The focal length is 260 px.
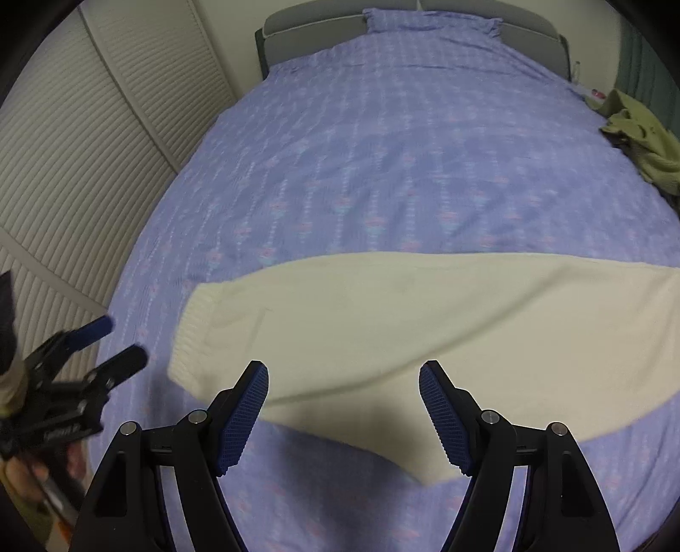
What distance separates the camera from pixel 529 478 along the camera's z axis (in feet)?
0.18

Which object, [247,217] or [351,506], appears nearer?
[351,506]

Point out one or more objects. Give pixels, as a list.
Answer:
- slatted wardrobe [85,149]

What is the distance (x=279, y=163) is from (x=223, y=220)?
0.505ft

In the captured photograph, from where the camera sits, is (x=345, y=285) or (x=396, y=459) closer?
(x=396, y=459)

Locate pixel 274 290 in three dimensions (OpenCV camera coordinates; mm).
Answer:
(-86, -2, 318)

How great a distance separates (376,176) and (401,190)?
0.05 metres

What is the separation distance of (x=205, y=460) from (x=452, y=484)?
0.24 meters

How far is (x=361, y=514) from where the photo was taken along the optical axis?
18.7 centimetres

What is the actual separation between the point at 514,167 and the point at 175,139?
1.60m

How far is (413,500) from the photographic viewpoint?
18.5cm

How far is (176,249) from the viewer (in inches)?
16.11

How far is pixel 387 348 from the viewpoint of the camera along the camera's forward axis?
10.18 inches

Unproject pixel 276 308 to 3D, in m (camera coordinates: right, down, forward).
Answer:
(-0.081, 0.021, 0.307)

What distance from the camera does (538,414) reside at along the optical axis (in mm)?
188

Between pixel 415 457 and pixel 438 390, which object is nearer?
pixel 438 390

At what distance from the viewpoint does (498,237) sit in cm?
28.7

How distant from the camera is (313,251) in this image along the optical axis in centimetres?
33.3
